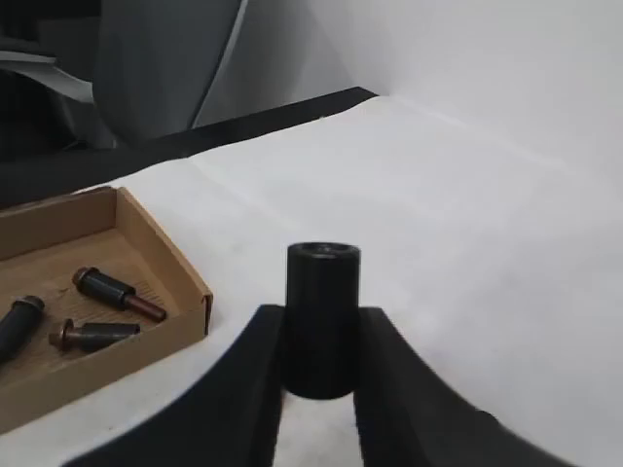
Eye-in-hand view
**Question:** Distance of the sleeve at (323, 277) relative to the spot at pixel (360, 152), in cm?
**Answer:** 50.5 cm.

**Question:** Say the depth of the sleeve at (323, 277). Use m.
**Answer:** 0.101 m.

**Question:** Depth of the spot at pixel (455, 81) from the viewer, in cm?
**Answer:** 70.1 cm.

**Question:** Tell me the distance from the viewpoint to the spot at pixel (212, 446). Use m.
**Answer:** 0.062 m.

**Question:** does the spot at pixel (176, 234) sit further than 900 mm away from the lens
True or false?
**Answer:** False.

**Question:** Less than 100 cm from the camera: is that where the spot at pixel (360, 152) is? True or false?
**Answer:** True.

